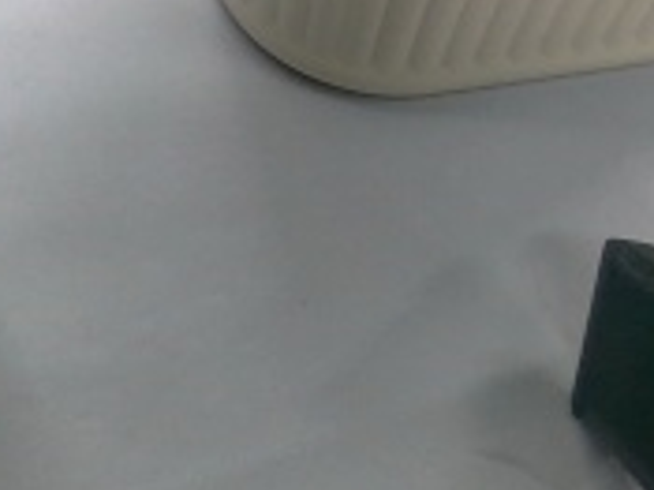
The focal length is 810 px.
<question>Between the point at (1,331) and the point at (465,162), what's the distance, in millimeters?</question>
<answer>69 mm.</answer>
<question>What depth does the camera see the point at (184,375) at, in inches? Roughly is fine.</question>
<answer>4 in.</answer>
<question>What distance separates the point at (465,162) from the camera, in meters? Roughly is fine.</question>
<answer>0.12 m.</answer>
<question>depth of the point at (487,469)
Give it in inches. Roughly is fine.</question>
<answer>4 in.</answer>
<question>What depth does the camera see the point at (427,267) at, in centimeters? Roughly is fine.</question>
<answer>11 cm.</answer>
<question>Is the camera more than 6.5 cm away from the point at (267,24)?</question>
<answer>Yep.</answer>
